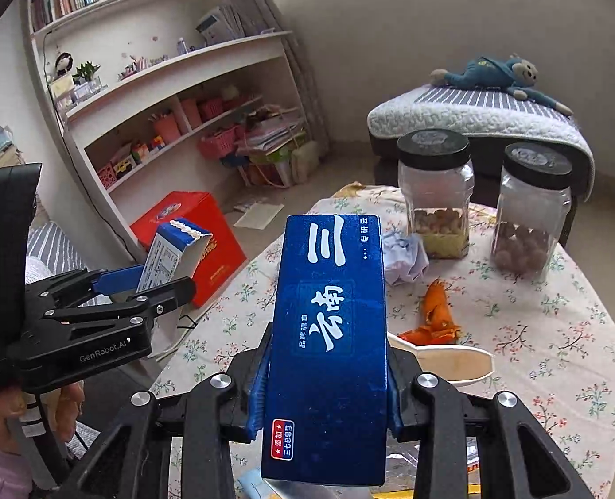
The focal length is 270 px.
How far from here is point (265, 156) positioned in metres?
1.190

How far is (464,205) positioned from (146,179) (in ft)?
4.049

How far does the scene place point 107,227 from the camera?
3.180 ft

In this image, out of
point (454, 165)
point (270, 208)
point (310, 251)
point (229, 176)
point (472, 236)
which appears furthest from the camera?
point (229, 176)

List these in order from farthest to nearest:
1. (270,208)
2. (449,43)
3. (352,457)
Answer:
(270,208)
(449,43)
(352,457)

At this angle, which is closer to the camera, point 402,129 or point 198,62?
point 402,129

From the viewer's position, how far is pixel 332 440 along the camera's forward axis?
0.075m

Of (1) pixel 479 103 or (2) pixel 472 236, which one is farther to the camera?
(1) pixel 479 103

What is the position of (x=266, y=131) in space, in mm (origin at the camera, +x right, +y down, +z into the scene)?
(-184, -517, 1115)

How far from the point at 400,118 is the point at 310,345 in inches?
25.23

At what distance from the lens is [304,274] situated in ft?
0.354

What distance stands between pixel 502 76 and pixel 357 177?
76.3 centimetres

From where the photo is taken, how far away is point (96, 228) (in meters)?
0.929

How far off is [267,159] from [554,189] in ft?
3.778

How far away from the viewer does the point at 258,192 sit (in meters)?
1.372

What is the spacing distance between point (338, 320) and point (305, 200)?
1083 millimetres

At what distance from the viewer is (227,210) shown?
1.334 meters

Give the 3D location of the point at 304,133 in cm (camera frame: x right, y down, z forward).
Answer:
(-2.2, -56.1, 124.0)

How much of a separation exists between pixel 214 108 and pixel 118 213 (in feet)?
2.329

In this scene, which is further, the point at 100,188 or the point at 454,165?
the point at 100,188

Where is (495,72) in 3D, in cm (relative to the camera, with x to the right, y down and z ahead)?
(54.8, -54.8, 54.6)

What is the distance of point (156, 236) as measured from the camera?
19.3cm

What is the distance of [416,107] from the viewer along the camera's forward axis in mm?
560
